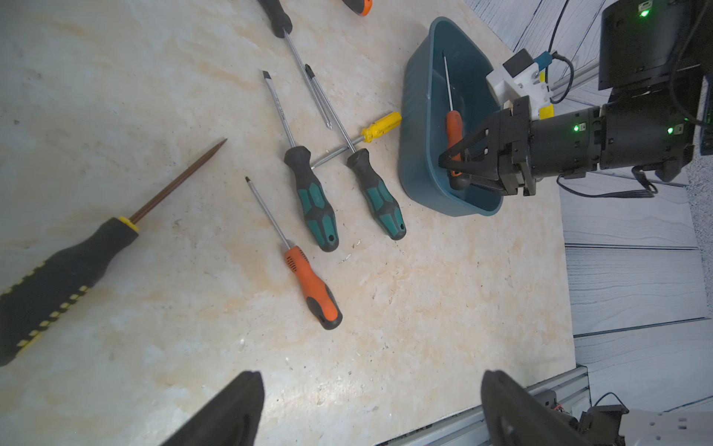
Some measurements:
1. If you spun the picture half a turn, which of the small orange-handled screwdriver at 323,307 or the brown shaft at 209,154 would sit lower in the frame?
the brown shaft
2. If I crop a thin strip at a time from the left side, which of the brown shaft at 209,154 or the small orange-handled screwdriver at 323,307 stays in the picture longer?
the small orange-handled screwdriver
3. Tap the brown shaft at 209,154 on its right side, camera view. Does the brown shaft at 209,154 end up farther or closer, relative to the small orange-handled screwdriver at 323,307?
farther
